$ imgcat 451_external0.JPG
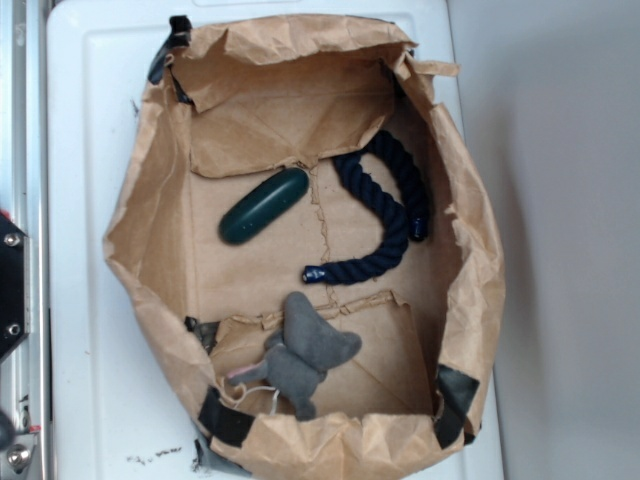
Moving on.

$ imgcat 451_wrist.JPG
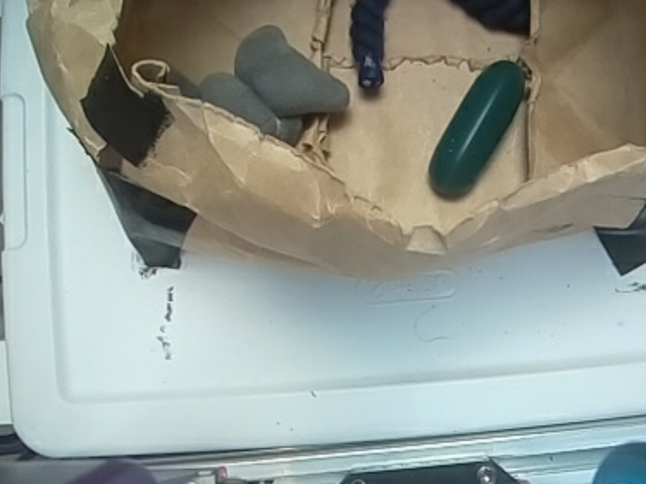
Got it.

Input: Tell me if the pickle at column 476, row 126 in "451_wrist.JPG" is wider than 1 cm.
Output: yes
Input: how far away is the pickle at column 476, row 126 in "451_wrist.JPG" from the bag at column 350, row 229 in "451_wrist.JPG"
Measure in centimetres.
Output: 14.1 cm
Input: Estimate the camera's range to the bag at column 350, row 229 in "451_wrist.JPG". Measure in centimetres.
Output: 15.9 cm
